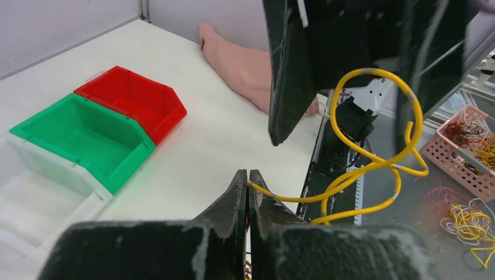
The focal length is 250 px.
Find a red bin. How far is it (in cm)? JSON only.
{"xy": [131, 99], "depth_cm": 58.7}
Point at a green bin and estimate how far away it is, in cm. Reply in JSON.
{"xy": [87, 137], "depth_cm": 50.1}
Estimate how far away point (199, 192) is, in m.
0.480
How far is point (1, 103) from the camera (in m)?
0.512
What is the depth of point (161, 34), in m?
0.834
